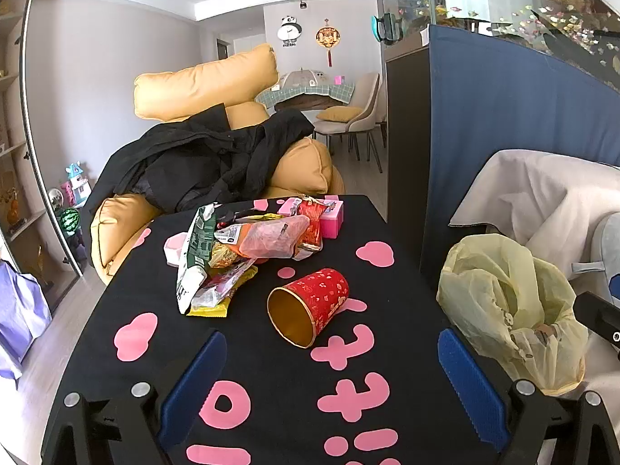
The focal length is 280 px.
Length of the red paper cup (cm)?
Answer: Roughly 10.0 cm.
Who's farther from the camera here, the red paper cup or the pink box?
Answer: The pink box.
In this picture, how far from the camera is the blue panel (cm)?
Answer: Roughly 46.2 cm.
